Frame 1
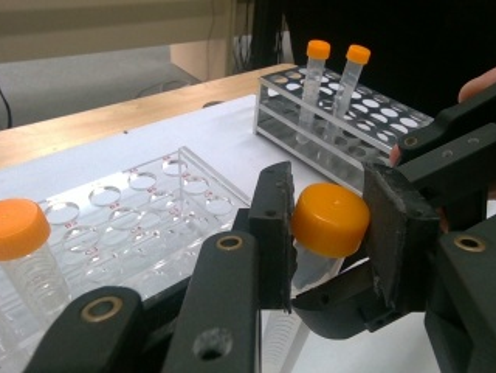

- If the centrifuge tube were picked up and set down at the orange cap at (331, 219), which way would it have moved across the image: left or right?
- right
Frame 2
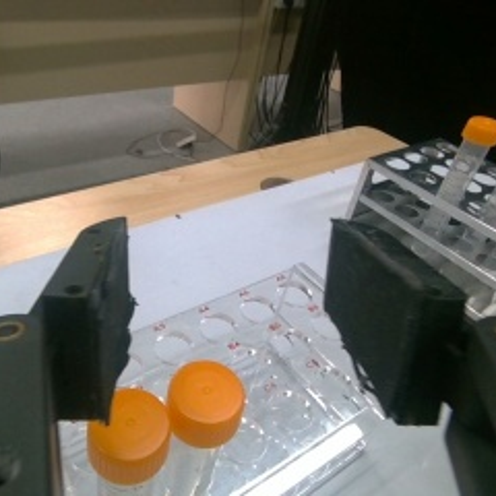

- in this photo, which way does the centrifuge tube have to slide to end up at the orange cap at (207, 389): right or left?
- left
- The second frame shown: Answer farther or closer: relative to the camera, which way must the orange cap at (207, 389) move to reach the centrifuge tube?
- farther
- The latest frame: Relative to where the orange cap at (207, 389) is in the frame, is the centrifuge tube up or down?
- up
